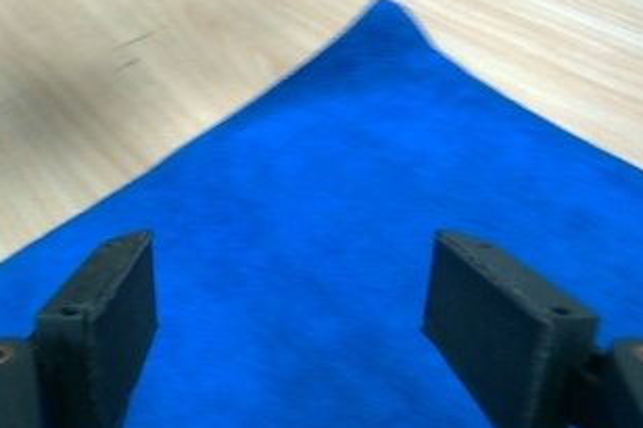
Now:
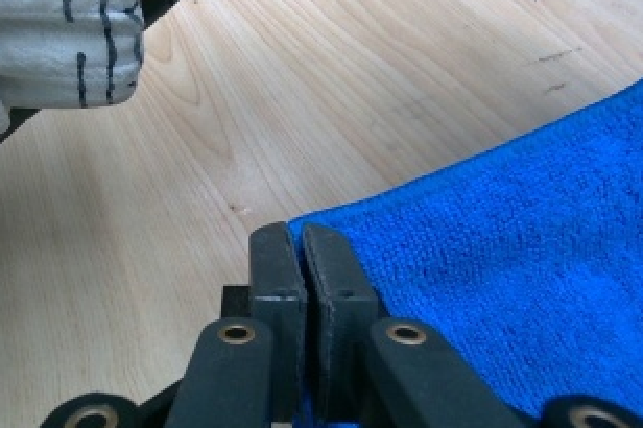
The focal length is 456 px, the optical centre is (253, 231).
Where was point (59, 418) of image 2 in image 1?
on the gripper
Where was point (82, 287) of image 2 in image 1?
out of view
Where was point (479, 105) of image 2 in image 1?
[60, 92]
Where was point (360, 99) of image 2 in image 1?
out of view
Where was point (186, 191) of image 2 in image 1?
out of view
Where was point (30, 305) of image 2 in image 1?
out of view
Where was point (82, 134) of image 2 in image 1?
out of view
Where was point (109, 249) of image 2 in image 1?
out of view
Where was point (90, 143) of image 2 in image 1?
out of view
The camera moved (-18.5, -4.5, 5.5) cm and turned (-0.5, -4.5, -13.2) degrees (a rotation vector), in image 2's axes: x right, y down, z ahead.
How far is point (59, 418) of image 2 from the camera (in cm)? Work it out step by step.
In image 1: it moves with the camera, so can't triangulate
Depth by eye ≈ 5.7 cm
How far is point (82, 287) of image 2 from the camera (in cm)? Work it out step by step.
In image 1: out of view, so can't triangulate
Depth by eye ≈ 17.0 cm
